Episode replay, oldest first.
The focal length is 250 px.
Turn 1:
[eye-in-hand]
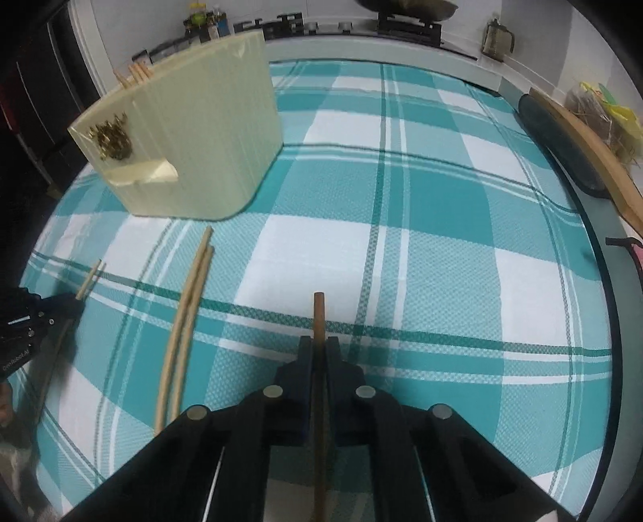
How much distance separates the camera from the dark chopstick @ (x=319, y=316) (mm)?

132 millimetres

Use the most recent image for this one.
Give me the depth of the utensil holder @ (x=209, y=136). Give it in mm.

122 millimetres

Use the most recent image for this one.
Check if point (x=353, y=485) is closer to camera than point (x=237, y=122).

Yes

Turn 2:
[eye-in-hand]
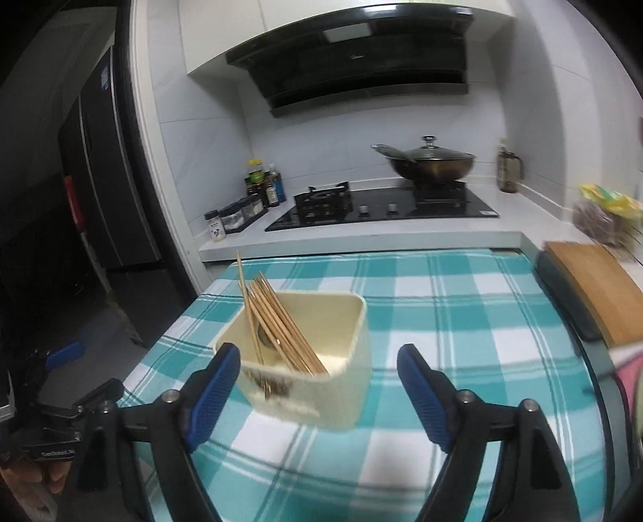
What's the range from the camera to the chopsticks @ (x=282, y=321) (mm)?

321 millimetres

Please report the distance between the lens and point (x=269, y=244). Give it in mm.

721 millimetres

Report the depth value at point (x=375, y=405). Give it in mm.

284 millimetres

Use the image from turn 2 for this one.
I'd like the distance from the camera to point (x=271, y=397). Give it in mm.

250 millimetres

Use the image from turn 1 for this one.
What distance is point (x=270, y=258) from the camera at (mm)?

164 millimetres

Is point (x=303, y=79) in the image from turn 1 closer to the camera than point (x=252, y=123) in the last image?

Yes

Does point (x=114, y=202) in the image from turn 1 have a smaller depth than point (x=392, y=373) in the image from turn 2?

Yes

